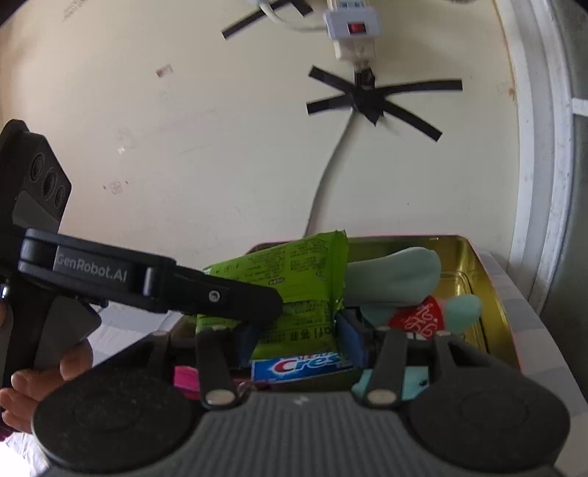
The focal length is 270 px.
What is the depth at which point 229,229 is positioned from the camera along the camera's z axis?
44.0 centimetres

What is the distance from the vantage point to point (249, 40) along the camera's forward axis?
29.5 centimetres

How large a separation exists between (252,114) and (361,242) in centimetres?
23.4

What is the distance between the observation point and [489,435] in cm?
3.6

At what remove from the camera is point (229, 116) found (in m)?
0.353

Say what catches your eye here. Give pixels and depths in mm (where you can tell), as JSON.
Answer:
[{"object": "tin", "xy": [459, 257], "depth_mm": 308}, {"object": "Crest toothpaste box", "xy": [301, 367]}, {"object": "power strip", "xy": [352, 29], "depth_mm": 227}, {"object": "teal plush toy", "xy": [463, 308]}]

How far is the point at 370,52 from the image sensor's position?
26.9cm

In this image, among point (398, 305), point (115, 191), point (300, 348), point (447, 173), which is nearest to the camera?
point (300, 348)

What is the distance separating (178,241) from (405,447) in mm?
492

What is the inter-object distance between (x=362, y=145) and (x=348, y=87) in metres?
0.084

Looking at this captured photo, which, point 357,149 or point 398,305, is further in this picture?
point 357,149

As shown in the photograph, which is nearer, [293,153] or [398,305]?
[398,305]

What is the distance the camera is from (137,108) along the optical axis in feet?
1.156

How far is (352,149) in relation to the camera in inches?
14.06

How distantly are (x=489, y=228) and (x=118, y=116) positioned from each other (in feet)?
2.193

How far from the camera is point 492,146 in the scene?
31.8 cm

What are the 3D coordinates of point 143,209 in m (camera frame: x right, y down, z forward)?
(-0.291, -0.082, 0.441)

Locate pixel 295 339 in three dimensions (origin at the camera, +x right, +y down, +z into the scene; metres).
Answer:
(-0.003, 0.039, 0.121)
